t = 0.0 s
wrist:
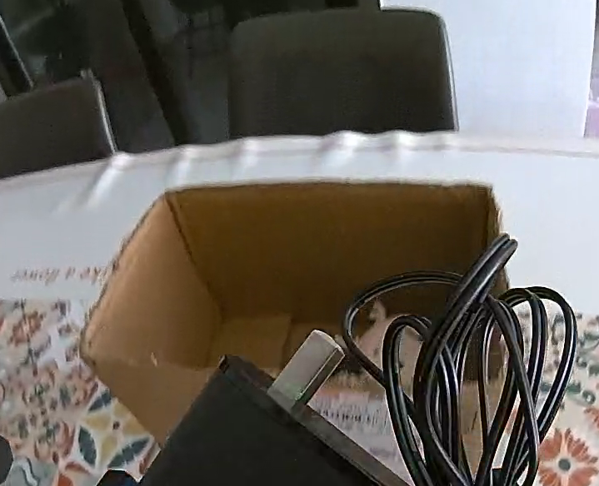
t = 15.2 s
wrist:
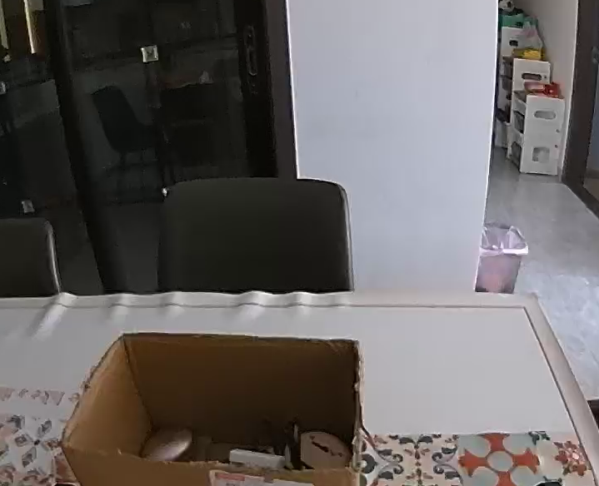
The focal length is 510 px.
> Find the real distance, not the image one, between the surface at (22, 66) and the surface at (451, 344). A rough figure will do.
1740 millimeters
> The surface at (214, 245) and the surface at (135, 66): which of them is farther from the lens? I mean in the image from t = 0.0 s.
the surface at (135, 66)
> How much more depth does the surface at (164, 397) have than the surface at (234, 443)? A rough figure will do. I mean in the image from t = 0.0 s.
181 millimeters
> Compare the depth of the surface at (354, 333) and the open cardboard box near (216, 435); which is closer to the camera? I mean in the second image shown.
the open cardboard box near (216, 435)
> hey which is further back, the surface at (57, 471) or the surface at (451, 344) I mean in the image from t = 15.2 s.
the surface at (451, 344)
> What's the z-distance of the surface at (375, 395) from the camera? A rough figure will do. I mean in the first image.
220 millimeters
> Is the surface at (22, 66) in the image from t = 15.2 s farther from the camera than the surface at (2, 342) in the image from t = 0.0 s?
yes
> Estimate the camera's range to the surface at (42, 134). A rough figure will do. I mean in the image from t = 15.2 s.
1733 millimeters
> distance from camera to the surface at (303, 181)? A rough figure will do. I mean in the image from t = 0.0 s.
336 millimeters
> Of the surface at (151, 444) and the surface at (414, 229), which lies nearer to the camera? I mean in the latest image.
the surface at (151, 444)
